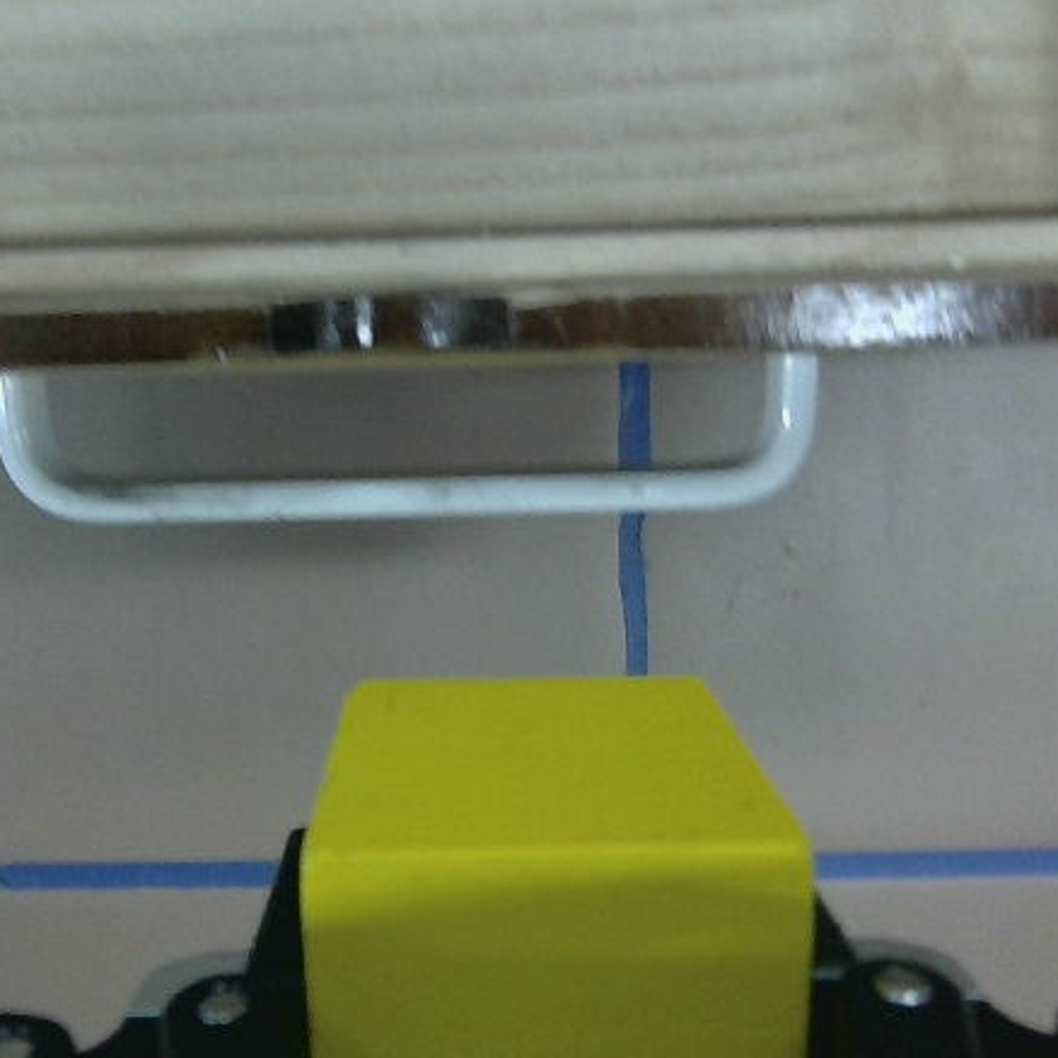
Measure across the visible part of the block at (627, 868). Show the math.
Actual size: about 5.0 cm
Opposite edges: (303, 868), (810, 868)
Size in the image = 810 - 303 = 507 px
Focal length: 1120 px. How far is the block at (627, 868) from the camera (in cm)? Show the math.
Distance = focal length * actual size / size in the image = 1120 * 5.0 / 507 = 11.0 cm
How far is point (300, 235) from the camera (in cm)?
25.4
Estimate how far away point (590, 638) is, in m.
0.38
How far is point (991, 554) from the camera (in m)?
0.37
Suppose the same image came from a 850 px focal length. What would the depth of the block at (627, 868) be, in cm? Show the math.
Distance = focal length * actual size / size in the image = 850 * 5.0 / 507 = 8.4 cm
